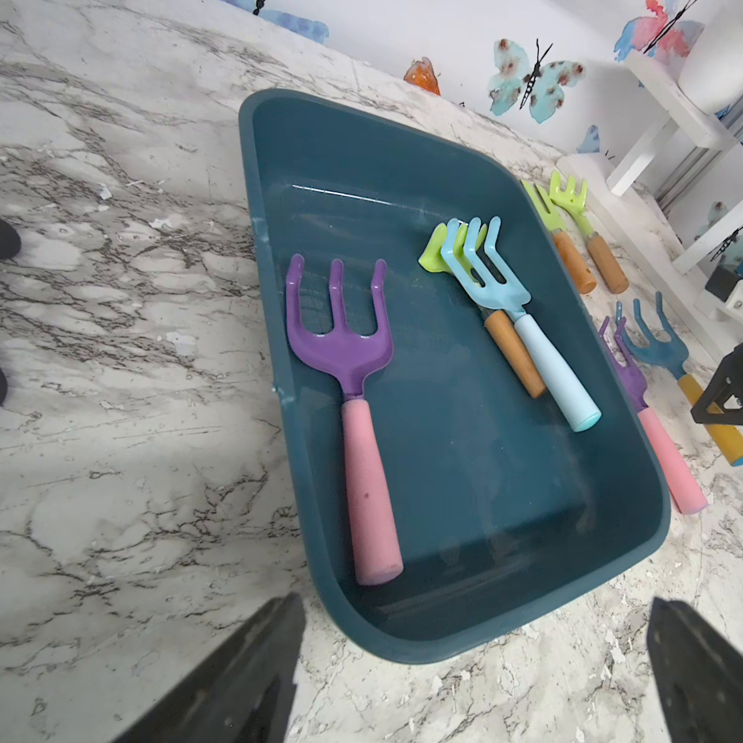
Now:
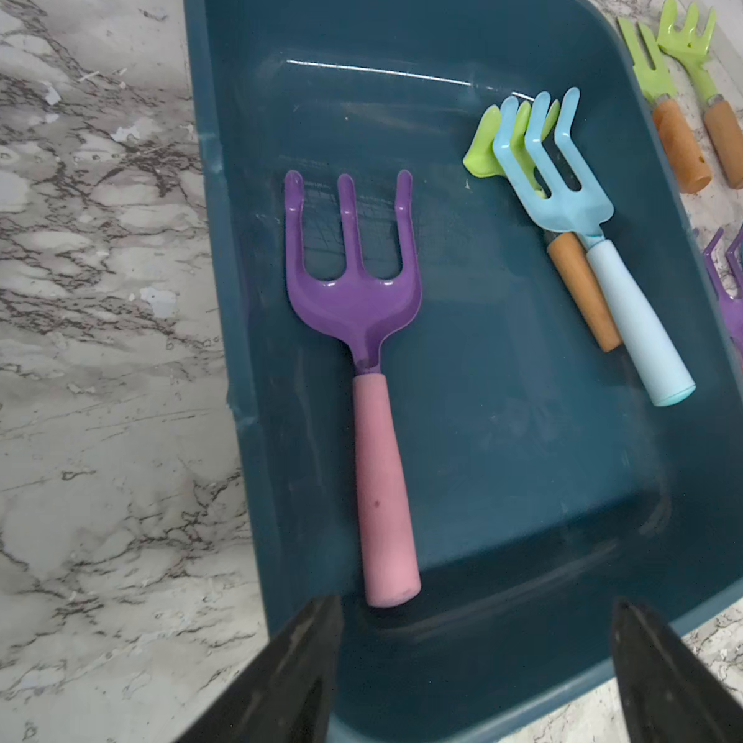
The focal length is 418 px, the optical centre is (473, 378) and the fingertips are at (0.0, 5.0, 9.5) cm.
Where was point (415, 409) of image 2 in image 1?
[388, 435]
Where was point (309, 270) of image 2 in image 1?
[306, 326]
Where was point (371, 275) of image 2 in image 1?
[354, 332]
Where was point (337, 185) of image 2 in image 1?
[330, 267]
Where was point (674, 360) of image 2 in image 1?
[584, 395]
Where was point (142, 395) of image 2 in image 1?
[164, 413]
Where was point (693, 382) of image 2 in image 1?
[599, 410]
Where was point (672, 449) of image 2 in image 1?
[590, 469]
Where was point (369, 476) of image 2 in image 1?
[358, 475]
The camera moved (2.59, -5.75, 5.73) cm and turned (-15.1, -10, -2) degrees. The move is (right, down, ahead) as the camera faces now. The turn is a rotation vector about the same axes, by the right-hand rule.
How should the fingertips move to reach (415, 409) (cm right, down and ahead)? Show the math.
Same point in image 1: (388, 435)
Lens distortion: small
Without the rotation = (388, 435) rotated by (15.1, 10, 2) degrees = (463, 322)
Shift in y = 322 − 409 = -87 px
Pixels from centre = 322 − 378 = -56 px
Depth = (focal length × move down − pixels from centre × move ahead) ÷ shift = (418 × (-5.75) − (-56) × 5.73) ÷ (-87) = (-2403.5 − (-320.88)) ÷ (-87) = -2082.62 ÷ (-87) = 23.9 cm
Right of the camera ≈ -3.3 cm
Down from the camera ≈ 1.6 cm
Offset = (right, down, depth) − fingertips = (-3.3, 1.6, 23.9) − (0.0, 5.0, 9.5) = (-3.3, -3.4, 14.4) cm
Would the fingertips close on that exact spot? no
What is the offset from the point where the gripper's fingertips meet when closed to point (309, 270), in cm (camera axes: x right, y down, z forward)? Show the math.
Same point in image 1: (306, 326)
Lens distortion: small
Without the rotation = (306, 326) rotated by (15.1, 10, 2) degrees = (381, 209)
Shift in x = 381 − 309 = 72 px
Pixels from centre = 381 − 473 = -92 px
Depth = (focal length × move right − pixels from centre × move ahead) ÷ shift = (418 × 2.59 − (-92) × 5.73) ÷ 72 = (1082.62 − (-527.16)) ÷ 72 = 1609.78 ÷ 72 = 22.4 cm
Right of the camera ≈ -8.8 cm
Down from the camera ≈ -5.4 cm
Offset = (right, down, depth) − fingertips = (-8.8, -5.4, 22.4) − (0.0, 5.0, 9.5) = (-8.8, -10.4, 12.9) cm
Would the fingertips close on that exact spot? no
